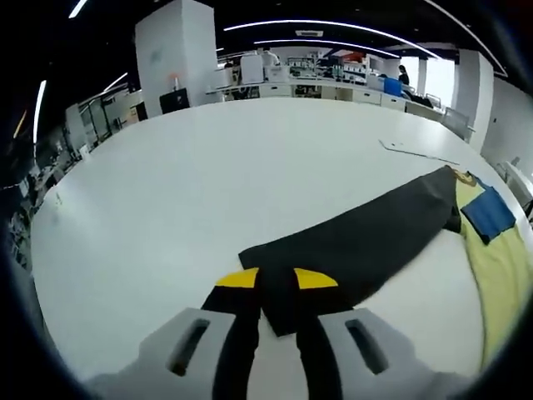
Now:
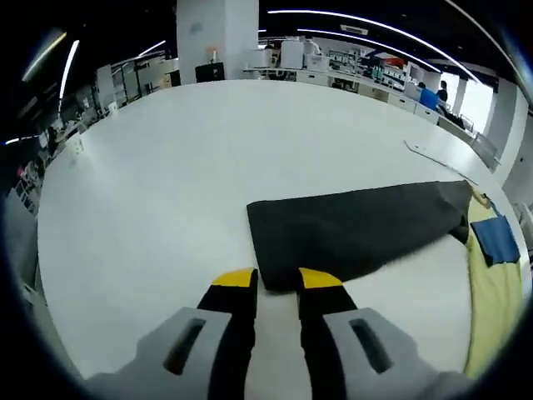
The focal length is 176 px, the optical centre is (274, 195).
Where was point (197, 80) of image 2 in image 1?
[163, 110]
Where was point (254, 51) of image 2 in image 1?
[214, 71]
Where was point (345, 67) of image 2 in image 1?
[305, 71]
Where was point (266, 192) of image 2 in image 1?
[252, 232]
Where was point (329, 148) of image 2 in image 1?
[306, 168]
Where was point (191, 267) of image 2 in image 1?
hidden
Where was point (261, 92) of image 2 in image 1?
[227, 114]
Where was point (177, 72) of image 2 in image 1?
[142, 104]
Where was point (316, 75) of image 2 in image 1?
[279, 86]
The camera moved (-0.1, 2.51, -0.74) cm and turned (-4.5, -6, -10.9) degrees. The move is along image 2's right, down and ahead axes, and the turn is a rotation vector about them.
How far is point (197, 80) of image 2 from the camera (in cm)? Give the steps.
Same point in image 1: (163, 110)
Lens distortion: too large to triangulate
Estimated depth ~ 184.8 cm
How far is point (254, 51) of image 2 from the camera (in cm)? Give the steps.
Same point in image 1: (214, 71)
Lens distortion: too large to triangulate
Estimated depth ~ 172.5 cm
